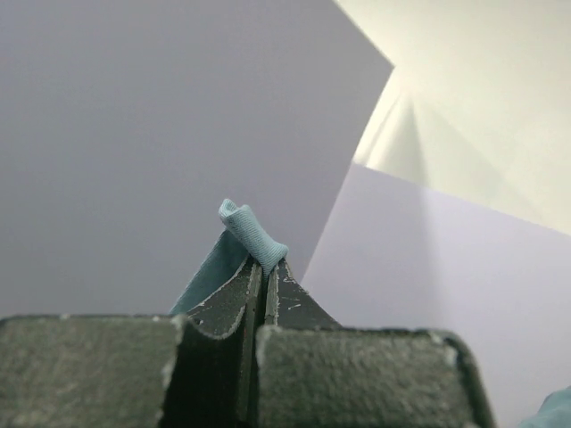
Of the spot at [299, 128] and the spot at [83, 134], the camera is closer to the spot at [83, 134].
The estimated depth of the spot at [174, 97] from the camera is 70.8 centimetres.
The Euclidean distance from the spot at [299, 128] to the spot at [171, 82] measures 36.9 centimetres.
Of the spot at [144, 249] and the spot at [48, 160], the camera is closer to the spot at [48, 160].
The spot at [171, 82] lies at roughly 69.3 centimetres from the camera.
